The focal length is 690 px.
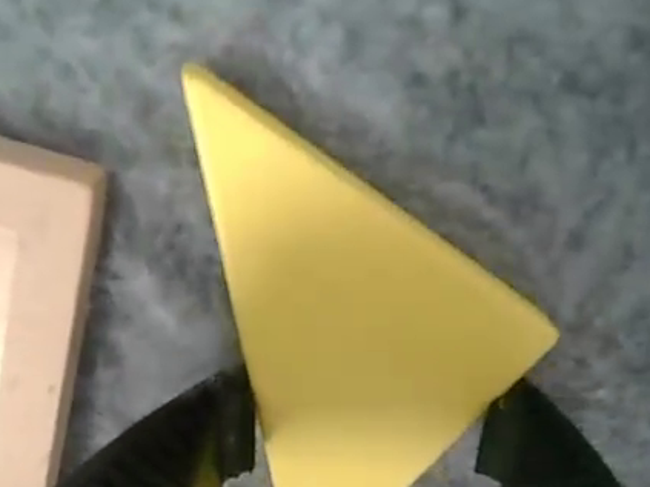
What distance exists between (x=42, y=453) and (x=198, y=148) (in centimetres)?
5.6

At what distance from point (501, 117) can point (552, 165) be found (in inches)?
0.42

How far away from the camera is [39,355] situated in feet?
0.337

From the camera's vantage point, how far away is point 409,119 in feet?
0.331

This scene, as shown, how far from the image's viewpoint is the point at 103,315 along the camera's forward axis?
0.111 m

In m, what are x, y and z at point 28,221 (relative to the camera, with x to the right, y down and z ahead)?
(-0.041, -0.003, 0.096)

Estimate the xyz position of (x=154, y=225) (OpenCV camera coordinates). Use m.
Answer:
(-0.026, -0.003, 0.106)

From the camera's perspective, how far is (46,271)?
0.322ft

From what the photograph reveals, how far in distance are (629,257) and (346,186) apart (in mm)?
47

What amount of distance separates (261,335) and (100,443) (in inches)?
1.54

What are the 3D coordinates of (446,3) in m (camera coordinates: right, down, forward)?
(0.016, -0.032, 0.096)

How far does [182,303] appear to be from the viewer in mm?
110

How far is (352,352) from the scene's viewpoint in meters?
0.105

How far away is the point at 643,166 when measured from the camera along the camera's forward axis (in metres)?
0.104

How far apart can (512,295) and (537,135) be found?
2.3cm

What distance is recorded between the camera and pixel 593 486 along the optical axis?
9.3cm

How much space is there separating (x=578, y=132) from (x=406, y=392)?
0.046 meters

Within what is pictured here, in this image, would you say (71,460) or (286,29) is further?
(71,460)

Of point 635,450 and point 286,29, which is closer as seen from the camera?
point 286,29

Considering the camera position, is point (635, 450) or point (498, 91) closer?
point (498, 91)

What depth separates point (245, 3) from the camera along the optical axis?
0.095m
